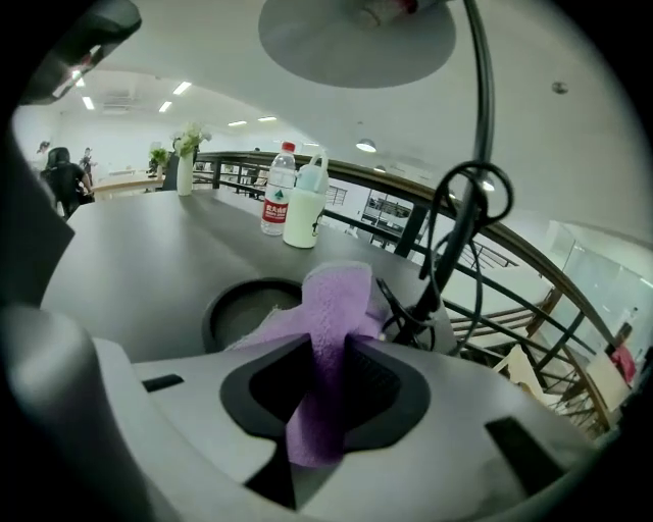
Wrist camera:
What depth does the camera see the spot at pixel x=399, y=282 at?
I'd estimate 33.7 cm.
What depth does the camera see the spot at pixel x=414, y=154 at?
I'd estimate 419.0 cm.
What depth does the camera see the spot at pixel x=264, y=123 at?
I'd estimate 420.5 cm.
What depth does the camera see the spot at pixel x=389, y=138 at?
I'd estimate 378.2 cm.
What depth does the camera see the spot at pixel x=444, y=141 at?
I'd estimate 294.6 cm.
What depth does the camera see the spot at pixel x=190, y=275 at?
I'd estimate 18.2 cm.
